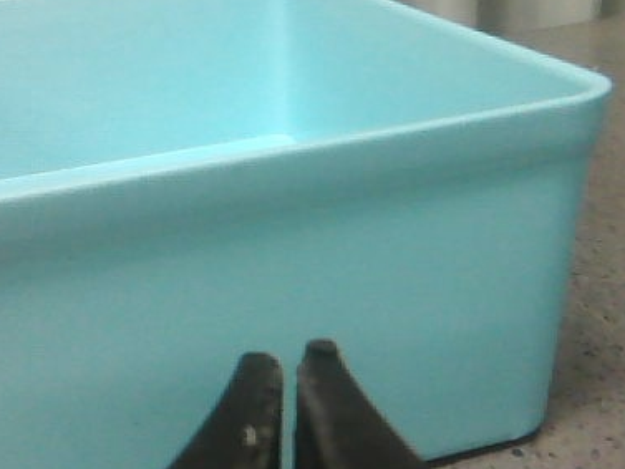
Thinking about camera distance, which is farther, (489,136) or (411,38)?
(411,38)

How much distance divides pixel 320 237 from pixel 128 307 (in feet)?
0.146

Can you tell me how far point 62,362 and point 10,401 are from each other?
1.4 centimetres

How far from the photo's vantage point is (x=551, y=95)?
8.42 inches

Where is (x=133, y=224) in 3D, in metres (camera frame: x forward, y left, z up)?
(0.166, 0.037, 0.002)

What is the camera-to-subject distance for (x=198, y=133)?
456mm

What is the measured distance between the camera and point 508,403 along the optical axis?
0.734ft

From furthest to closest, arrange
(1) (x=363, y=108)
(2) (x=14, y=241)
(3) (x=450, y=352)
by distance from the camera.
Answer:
(1) (x=363, y=108) → (3) (x=450, y=352) → (2) (x=14, y=241)

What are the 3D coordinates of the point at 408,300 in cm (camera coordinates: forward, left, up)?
(19.7, -2.3, -1.6)

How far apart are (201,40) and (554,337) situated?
0.273m

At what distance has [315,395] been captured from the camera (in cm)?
9.6

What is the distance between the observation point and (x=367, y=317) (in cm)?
19.5

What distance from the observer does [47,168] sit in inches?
16.92

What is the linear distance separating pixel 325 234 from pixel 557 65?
8.1 centimetres

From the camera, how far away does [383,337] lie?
7.86 inches

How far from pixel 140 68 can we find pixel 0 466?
0.906 feet

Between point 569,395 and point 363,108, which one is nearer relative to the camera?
point 569,395

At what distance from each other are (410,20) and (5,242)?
0.585 ft

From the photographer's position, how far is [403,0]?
0.682 meters

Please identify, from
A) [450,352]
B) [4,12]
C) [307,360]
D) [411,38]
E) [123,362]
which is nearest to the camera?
[307,360]

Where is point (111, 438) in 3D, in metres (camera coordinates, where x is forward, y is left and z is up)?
(0.189, 0.046, -0.047)

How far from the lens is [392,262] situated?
0.624ft

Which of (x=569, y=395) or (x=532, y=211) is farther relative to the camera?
(x=569, y=395)
